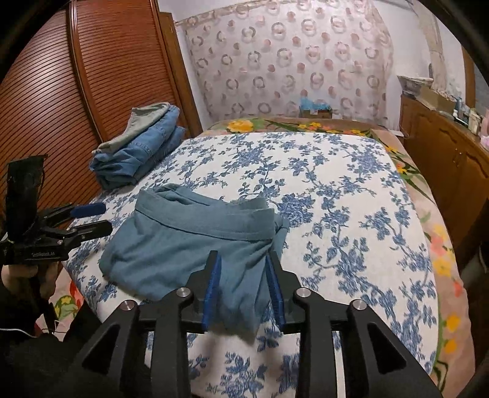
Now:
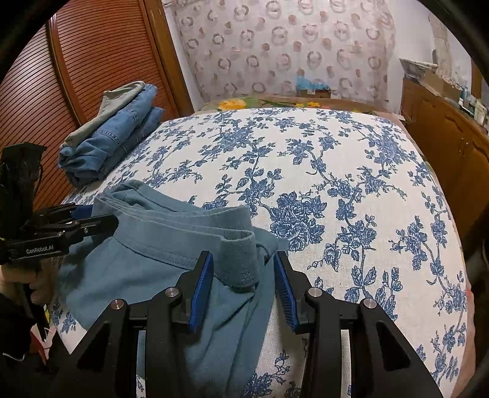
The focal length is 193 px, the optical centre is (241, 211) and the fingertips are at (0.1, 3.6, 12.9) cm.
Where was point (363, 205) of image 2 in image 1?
[341, 200]
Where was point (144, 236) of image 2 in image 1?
[188, 220]
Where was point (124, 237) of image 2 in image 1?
[169, 222]
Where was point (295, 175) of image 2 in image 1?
[294, 183]
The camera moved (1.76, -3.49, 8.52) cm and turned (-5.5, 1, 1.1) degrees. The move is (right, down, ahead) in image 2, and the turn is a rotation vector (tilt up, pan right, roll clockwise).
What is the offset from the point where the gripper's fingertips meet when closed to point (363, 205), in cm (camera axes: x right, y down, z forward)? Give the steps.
Same point in image 1: (341, 200)
Lens distortion: too large to triangulate
Depth ~ 15.9 cm
Right of the camera ~ 11.7 cm
Down from the camera ~ -0.6 cm
From the fingertips = (right, down, depth) - fingertips = (11.7, -0.6, 15.9) - (0.1, 3.6, 12.9) = (11.6, -4.2, 3.0) cm
Would the fingertips close on that exact spot? no
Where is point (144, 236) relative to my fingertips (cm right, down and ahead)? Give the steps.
Same point in image 1: (188, 220)
Lens distortion: too large to triangulate
Depth ~ 16.7 cm
Right of the camera ~ -9.3 cm
Down from the camera ~ 2.4 cm
From the fingertips = (right, down, depth) - fingertips = (-9.3, 2.4, 16.7) - (0.1, 3.6, 12.9) = (-9.4, -1.2, 3.8) cm
Would the fingertips close on that exact spot? no
